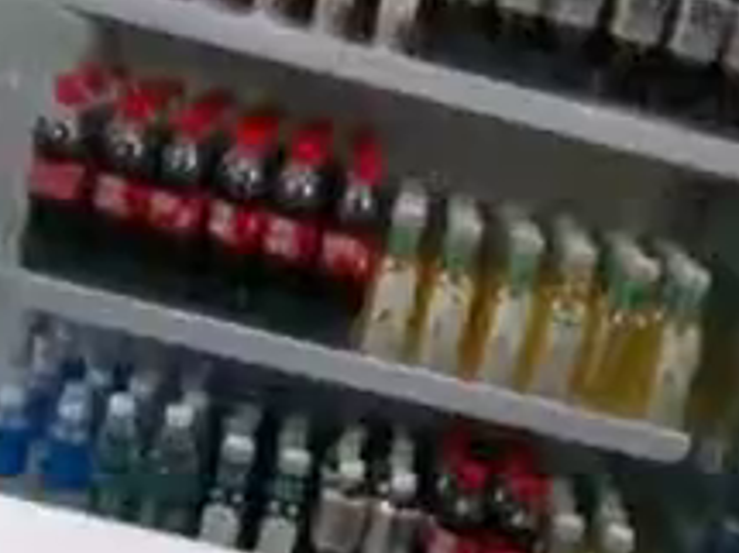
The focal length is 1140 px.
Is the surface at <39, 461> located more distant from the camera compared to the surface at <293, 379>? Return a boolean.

False

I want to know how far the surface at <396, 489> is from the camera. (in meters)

1.41 metres

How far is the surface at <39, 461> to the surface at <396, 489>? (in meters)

0.44 metres

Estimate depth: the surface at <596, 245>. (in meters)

1.48 metres

